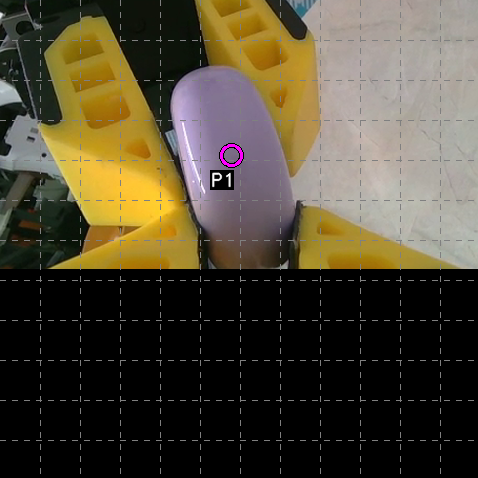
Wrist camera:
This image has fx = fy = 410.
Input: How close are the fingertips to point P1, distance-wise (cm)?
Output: 2.5 cm.
